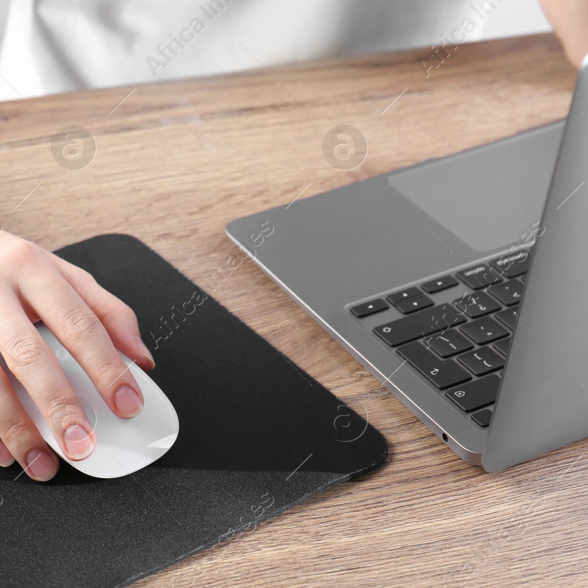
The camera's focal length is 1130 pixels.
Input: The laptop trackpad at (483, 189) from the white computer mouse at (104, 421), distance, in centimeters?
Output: 29.9
